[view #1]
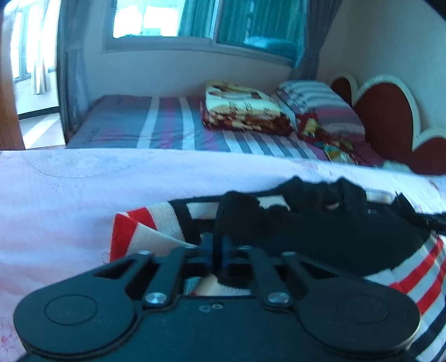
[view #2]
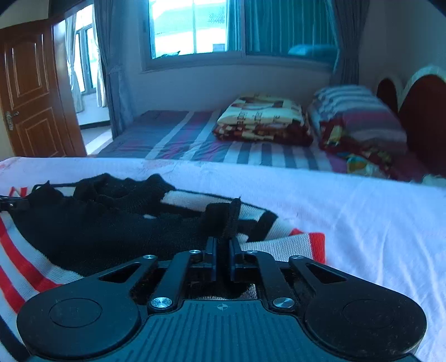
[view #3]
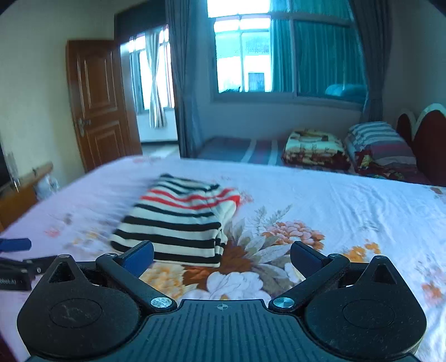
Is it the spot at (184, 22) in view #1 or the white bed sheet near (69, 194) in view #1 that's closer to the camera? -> the white bed sheet near (69, 194) in view #1
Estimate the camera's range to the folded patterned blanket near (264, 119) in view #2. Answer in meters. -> 0.950 meters
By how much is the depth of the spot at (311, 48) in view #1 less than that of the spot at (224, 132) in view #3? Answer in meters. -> 0.799 meters
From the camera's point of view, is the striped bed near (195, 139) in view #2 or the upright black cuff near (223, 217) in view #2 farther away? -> the striped bed
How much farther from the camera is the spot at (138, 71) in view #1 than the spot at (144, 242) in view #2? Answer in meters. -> 1.136 meters
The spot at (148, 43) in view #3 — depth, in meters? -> 3.081 meters
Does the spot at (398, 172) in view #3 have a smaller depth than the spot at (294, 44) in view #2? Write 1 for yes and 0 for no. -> 1
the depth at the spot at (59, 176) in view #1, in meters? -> 0.205 meters
